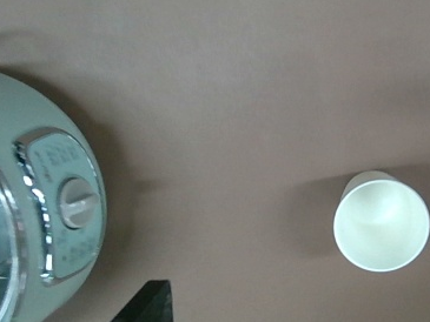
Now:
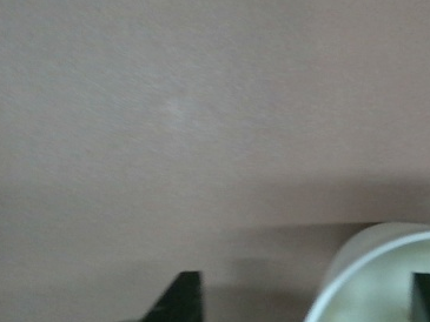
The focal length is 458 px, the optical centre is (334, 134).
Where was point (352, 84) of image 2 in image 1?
[340, 113]
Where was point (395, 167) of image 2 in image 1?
[364, 146]
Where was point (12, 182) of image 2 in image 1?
[202, 178]
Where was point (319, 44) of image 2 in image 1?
[323, 97]
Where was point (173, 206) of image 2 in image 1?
[272, 177]
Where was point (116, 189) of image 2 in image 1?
[246, 174]
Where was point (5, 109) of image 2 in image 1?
[192, 148]
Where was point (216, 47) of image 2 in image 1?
[277, 106]
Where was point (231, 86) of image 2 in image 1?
[287, 122]
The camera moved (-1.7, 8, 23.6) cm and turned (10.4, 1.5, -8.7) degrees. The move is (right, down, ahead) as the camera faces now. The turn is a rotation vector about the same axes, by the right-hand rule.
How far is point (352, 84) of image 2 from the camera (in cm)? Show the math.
Same point in image 1: (340, 113)
Lens distortion: small
With the camera's turn undone = (340, 113) rotated by (-10.4, -1.5, 8.7) degrees = (325, 196)
Shift in y = 196 - 84 = 112 px
Pixels from centre = 196 - 134 = 62 px
Depth = (focal length * move down - pixels from centre * move ahead) / shift = (458 * 8 - 62 * 23.6) / 112 = (3664 - 1463.2) / 112 = 2200.8 / 112 = 19.7 cm
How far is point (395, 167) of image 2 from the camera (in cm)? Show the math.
Same point in image 1: (364, 146)
Lens distortion: small
With the camera's turn undone = (364, 146) rotated by (-10.4, -1.5, 8.7) degrees = (344, 234)
Shift in y = 234 - 167 = 67 px
Pixels from centre = 234 - 134 = 100 px
Depth = (focal length * move down - pixels from centre * move ahead) / shift = (458 * 8 - 100 * 23.6) / 67 = (3664 - 2360) / 67 = 1304 / 67 = 19.5 cm
